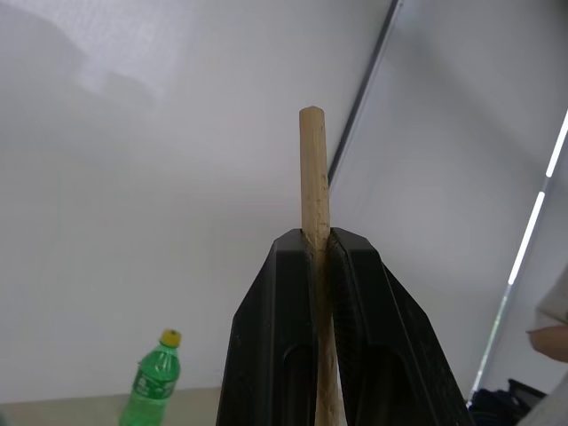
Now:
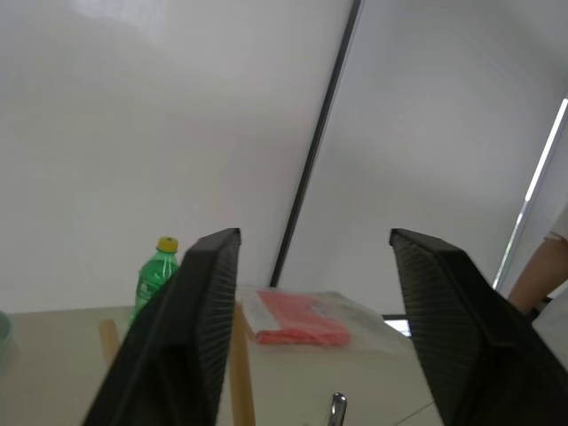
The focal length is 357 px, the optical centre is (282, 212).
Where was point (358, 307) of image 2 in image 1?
hidden
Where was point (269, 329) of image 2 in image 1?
out of view
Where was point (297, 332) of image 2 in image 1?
out of view
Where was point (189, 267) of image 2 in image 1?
on the gripper
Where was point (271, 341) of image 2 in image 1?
out of view
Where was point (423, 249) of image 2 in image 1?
on the gripper
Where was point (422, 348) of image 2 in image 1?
on the gripper
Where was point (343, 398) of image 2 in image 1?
out of view
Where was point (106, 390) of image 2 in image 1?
on the gripper
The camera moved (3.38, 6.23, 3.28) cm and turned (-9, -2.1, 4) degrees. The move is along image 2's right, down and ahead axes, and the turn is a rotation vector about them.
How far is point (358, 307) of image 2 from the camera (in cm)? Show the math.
Match in image 1: hidden, so can't triangulate
Estimated depth ≈ 86.6 cm
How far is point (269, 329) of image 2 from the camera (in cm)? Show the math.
Match in image 1: out of view, so can't triangulate
Estimated depth ≈ 62.9 cm
